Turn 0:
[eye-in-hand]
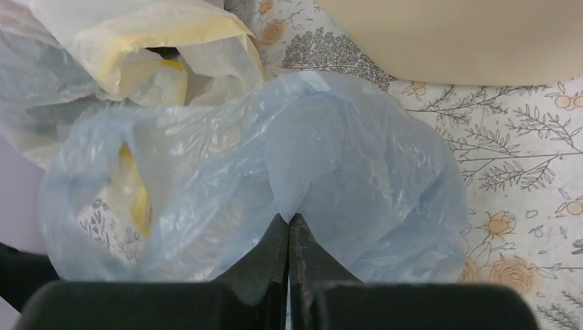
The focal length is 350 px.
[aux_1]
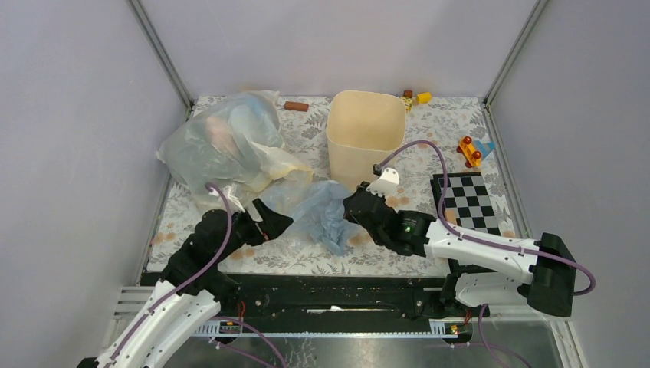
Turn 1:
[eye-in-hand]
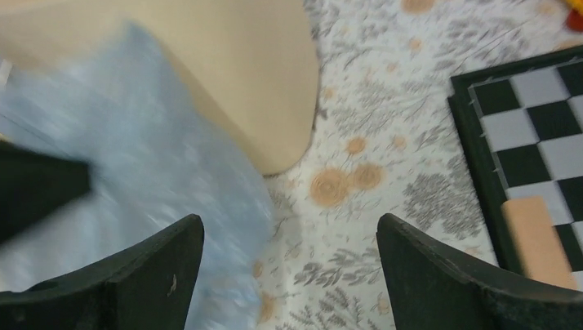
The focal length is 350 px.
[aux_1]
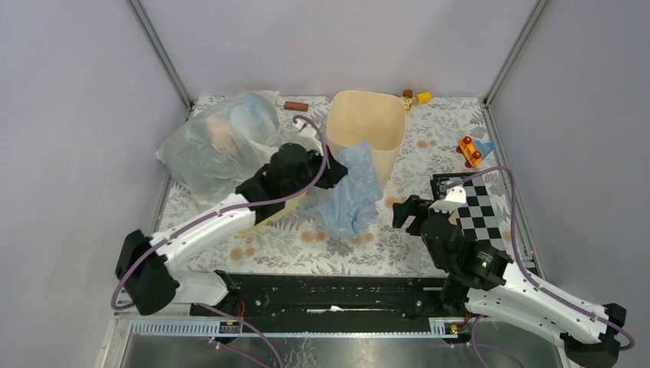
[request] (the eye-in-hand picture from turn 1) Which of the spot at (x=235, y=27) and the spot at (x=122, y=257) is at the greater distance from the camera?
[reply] spot at (x=235, y=27)
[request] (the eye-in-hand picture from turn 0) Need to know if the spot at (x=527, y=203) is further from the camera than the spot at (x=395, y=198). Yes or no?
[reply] Yes
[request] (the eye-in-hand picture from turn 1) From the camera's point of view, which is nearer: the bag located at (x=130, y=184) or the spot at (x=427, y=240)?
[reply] spot at (x=427, y=240)
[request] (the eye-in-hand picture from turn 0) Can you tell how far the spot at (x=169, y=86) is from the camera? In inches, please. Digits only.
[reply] 15.5
